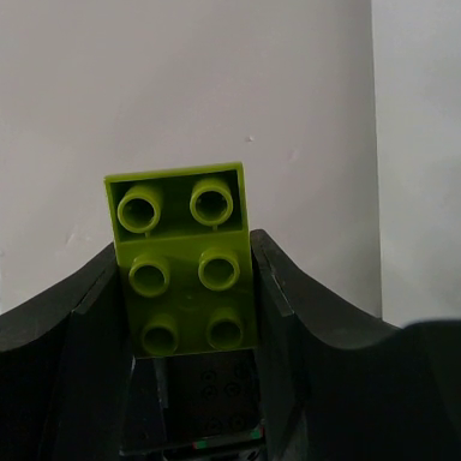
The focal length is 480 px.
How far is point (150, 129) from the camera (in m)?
0.693
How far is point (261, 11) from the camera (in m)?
0.683
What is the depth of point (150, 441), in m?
0.190
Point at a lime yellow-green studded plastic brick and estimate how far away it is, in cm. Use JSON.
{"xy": [180, 226], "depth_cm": 11.7}
